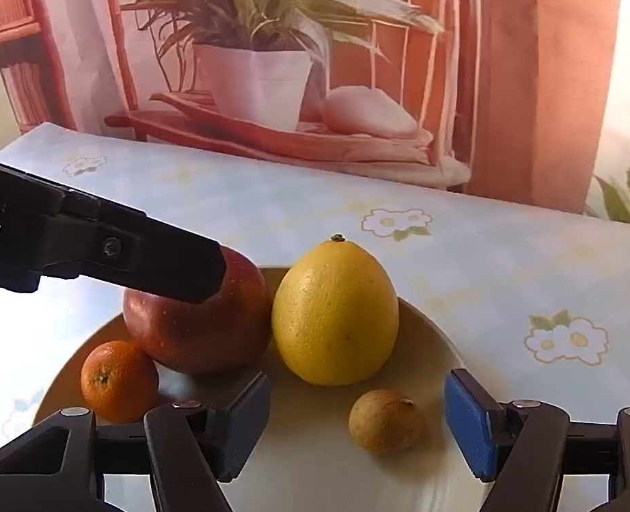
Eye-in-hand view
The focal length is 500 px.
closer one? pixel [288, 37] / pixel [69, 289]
pixel [69, 289]

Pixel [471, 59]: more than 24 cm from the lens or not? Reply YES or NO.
YES

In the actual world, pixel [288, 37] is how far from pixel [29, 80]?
46.3 cm

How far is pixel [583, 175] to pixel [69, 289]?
42.3 cm

